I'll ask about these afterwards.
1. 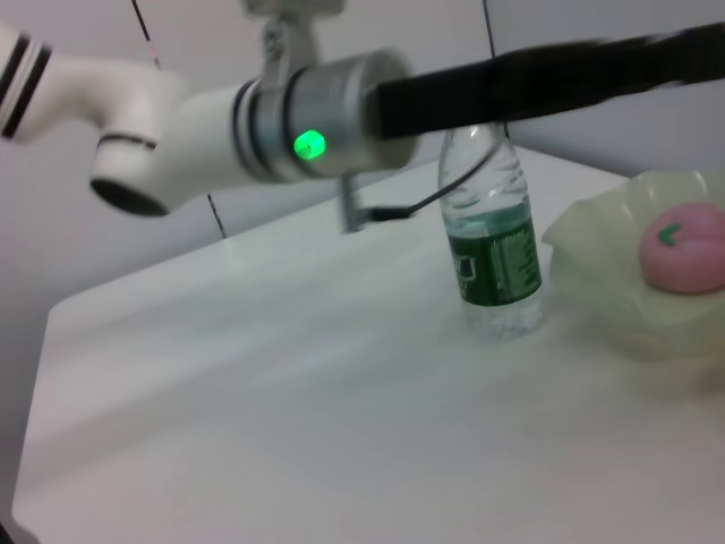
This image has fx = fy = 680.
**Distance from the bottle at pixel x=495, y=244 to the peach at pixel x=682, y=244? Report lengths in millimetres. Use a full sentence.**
Measured in 3D, the distance from the peach at pixel x=682, y=244 to the bottle at pixel x=495, y=244 is 127 mm.

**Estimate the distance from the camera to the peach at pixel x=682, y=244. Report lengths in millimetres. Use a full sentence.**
The distance between the camera and the peach at pixel x=682, y=244 comes out to 469 mm.

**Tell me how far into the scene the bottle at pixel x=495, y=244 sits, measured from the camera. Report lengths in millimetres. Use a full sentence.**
In this image, the depth of the bottle at pixel x=495, y=244 is roughly 463 mm.

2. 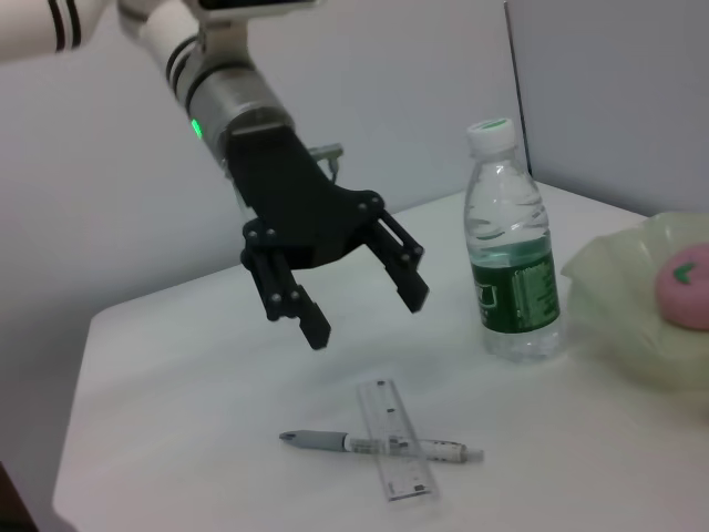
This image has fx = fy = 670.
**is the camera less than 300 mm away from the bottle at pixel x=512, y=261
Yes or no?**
no

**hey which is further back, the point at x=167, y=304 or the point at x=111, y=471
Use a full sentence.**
From the camera's viewpoint, the farther of the point at x=167, y=304 and the point at x=111, y=471 is the point at x=167, y=304.

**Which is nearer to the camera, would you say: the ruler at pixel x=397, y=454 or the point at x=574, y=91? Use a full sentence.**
Of the two, the ruler at pixel x=397, y=454 and the point at x=574, y=91, the one nearest the camera is the ruler at pixel x=397, y=454.

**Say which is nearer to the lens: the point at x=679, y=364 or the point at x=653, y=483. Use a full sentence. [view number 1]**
Of the point at x=679, y=364 and the point at x=653, y=483, nearest the camera position is the point at x=653, y=483.

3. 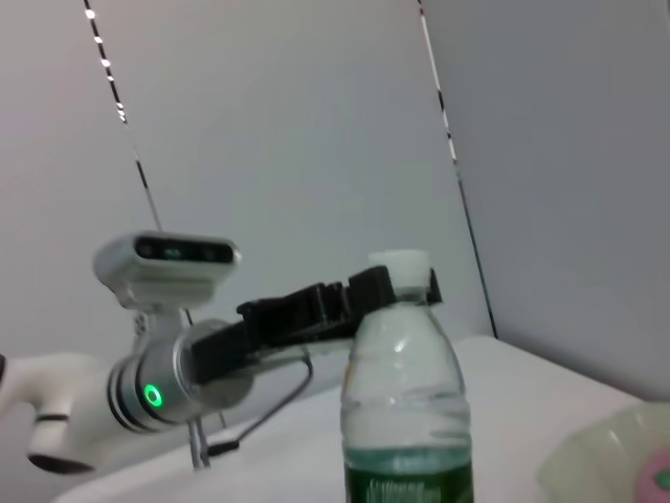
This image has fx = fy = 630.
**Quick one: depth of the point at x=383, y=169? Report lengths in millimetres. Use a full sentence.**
The distance between the lens and the point at x=383, y=169 is 862 mm.

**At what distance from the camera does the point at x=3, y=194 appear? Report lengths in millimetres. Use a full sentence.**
In camera coordinates, the point at x=3, y=194 has a depth of 732 mm.

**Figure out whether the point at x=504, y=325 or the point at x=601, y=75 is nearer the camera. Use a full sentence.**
Between the point at x=601, y=75 and the point at x=504, y=325, the one more in the foreground is the point at x=601, y=75.

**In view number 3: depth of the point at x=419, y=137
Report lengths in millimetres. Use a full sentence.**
The point at x=419, y=137 has a depth from the camera of 870 mm.

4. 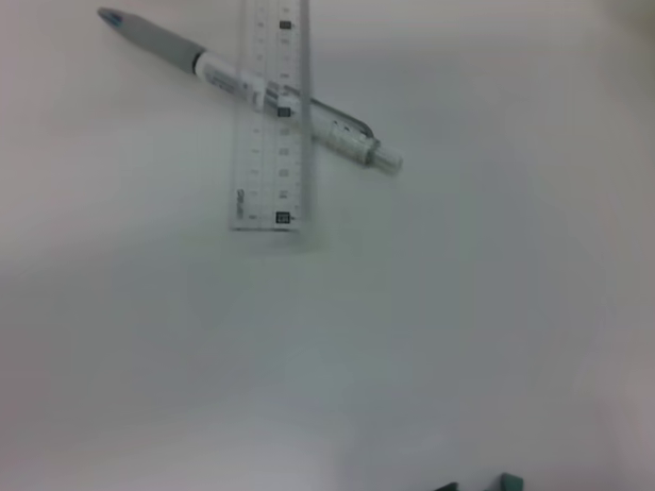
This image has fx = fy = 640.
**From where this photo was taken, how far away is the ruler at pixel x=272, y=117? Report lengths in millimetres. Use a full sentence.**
The ruler at pixel x=272, y=117 lies at roughly 267 mm from the camera.

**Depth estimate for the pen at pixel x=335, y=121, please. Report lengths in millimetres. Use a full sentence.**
The pen at pixel x=335, y=121 sits 258 mm from the camera.

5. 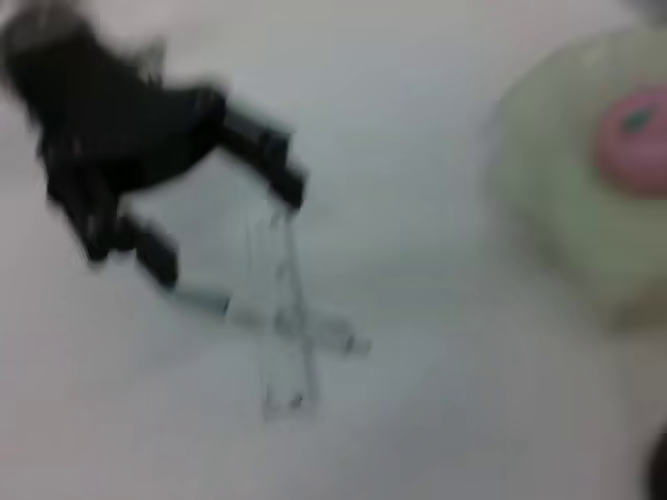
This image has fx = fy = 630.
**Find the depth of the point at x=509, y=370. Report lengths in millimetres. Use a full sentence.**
The camera depth at the point at x=509, y=370 is 353 mm.

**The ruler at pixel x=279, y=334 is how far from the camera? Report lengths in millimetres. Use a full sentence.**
From the lens, the ruler at pixel x=279, y=334 is about 388 mm away.

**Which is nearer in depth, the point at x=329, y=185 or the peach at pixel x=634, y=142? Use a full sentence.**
Comparing the point at x=329, y=185 and the peach at pixel x=634, y=142, the smaller distance from the camera belongs to the peach at pixel x=634, y=142.

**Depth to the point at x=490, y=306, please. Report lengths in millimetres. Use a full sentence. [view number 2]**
In camera coordinates, the point at x=490, y=306 has a depth of 500 mm.

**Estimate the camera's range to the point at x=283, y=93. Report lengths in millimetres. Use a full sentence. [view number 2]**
The point at x=283, y=93 sits 850 mm from the camera.

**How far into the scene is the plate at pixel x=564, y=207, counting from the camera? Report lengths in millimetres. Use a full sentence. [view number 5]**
Relative to the camera, the plate at pixel x=564, y=207 sits at a depth of 404 mm.

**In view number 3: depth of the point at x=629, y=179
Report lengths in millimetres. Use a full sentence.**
The range from the camera to the point at x=629, y=179 is 593 mm.

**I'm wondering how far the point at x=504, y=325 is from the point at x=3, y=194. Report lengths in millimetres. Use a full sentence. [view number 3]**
The distance separating the point at x=3, y=194 and the point at x=504, y=325 is roughly 668 mm.

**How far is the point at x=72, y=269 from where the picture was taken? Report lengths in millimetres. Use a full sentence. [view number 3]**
The point at x=72, y=269 is at a depth of 764 mm.

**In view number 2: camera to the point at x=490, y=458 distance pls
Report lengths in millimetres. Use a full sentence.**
The camera sees the point at x=490, y=458 at a depth of 422 mm.

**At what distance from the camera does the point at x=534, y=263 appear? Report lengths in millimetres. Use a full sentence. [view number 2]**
The camera sees the point at x=534, y=263 at a depth of 479 mm.

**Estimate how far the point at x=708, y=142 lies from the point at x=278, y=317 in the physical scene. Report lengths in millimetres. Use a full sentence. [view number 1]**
The point at x=278, y=317 and the point at x=708, y=142 are 418 mm apart.

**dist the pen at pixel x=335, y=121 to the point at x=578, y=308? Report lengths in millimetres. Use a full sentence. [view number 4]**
The distance separating the pen at pixel x=335, y=121 and the point at x=578, y=308 is roughly 116 mm.

